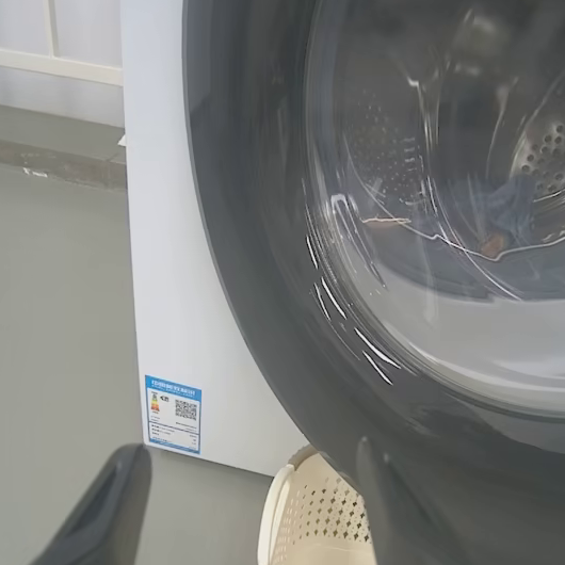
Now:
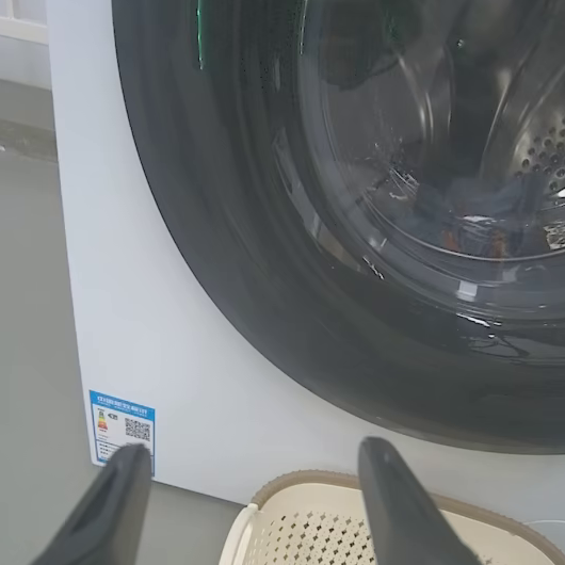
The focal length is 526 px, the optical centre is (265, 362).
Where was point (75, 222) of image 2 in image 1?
[136, 229]
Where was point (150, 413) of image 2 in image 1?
[197, 394]
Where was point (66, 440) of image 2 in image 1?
[118, 427]
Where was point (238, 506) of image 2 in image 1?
[273, 479]
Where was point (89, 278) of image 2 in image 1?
[146, 277]
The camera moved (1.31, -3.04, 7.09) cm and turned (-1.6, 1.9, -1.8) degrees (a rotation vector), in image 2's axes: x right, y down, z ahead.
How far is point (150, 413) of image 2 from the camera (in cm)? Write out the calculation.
Same point in image 1: (197, 394)
Lens distortion: small
With the camera's turn undone = (197, 394) rotated by (1.6, -1.9, 1.8) degrees = (179, 377)
Shift in y = 377 - 413 = -36 px
Pixels from centre = 377 - 362 = 15 px
Depth = (focal length * move down - pixels from centre * move ahead) / shift = (526 * (-3.04) - 15 * 7.09) / (-36) = (-1599.04 - 106.35) / (-36) = -1705.39 / (-36) = 47.4 cm
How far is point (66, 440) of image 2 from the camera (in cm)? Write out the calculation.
Same point in image 1: (118, 427)
Lens distortion: small
With the camera's turn undone = (118, 427) rotated by (1.6, -1.9, 1.8) degrees = (98, 408)
Shift in x = 98 - 66 = 32 px
Pixels from centre = 98 - 265 = -167 px
Depth = (focal length * move right - pixels from centre * move ahead) / shift = (526 * 1.31 - (-167) * 7.09) / 32 = (689.06 - (-1184.03)) / 32 = 1873.09 / 32 = 58.5 cm
